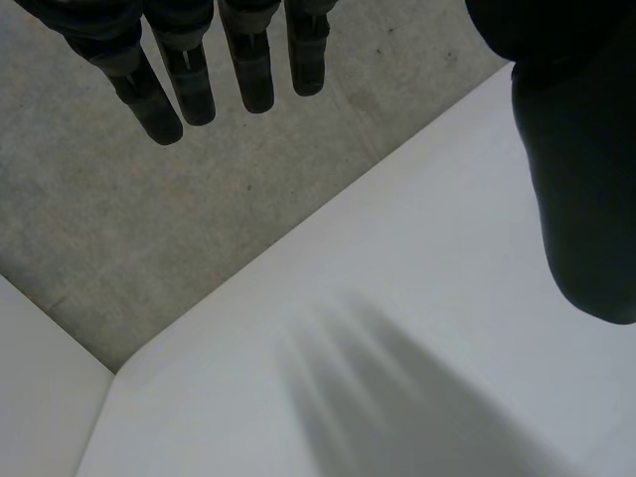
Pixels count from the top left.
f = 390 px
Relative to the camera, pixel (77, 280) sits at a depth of 23.3 inches.
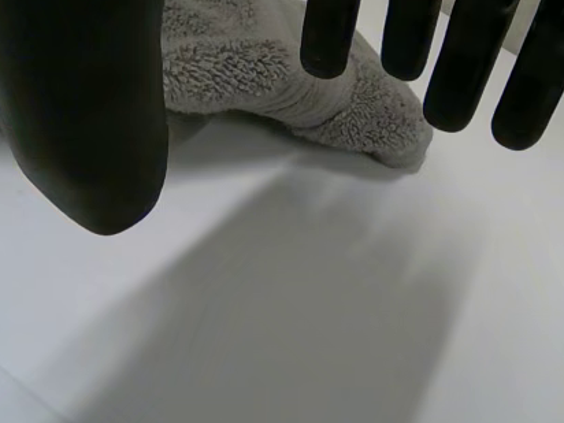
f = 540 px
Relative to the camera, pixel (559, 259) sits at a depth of 10.4 inches.
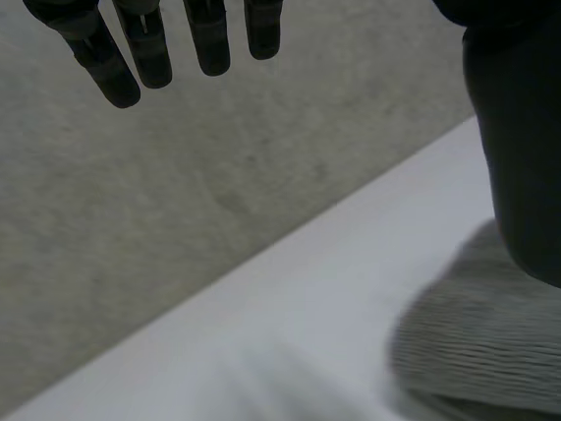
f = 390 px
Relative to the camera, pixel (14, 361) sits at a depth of 21.2 inches.
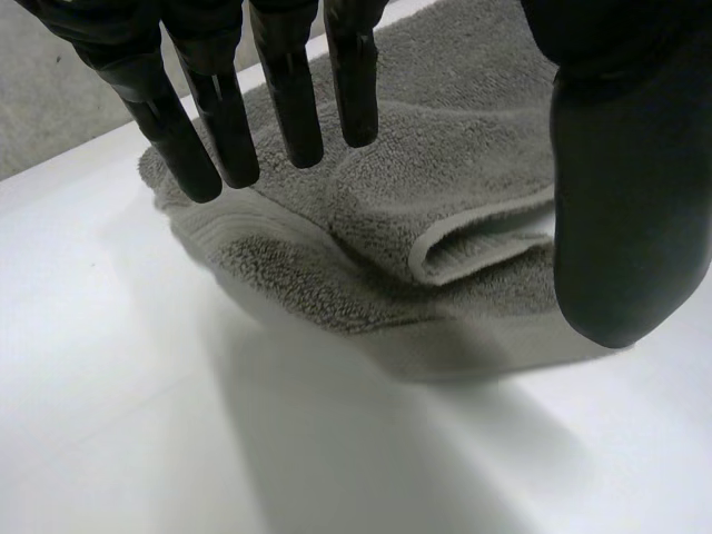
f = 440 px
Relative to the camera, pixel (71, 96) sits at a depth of 22.6 inches.
